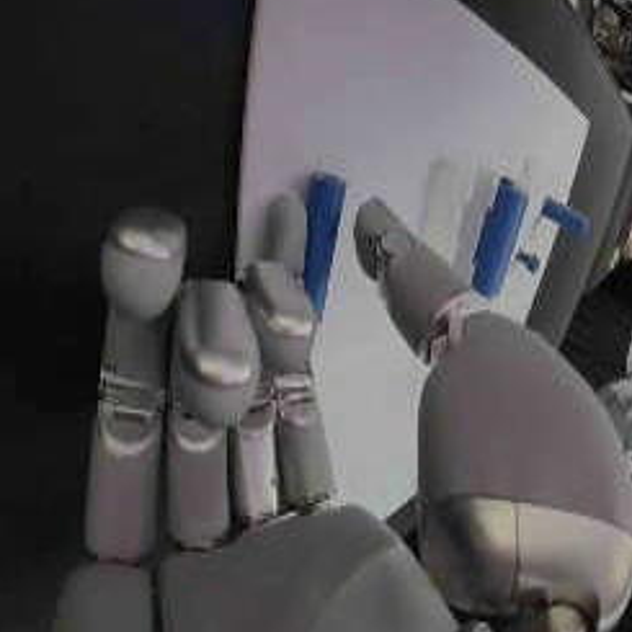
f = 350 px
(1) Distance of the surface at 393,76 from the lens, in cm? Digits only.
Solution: 13.9
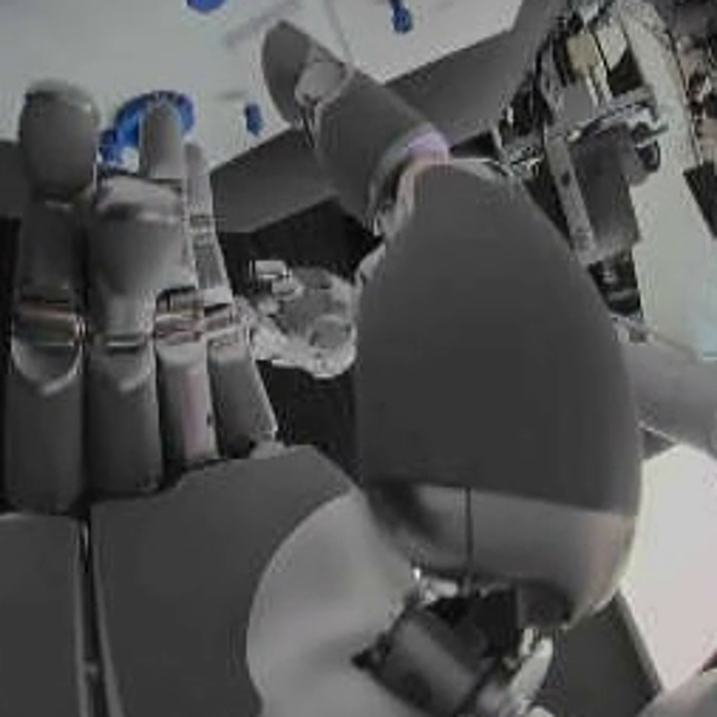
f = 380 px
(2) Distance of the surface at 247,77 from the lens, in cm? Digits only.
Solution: 23.6
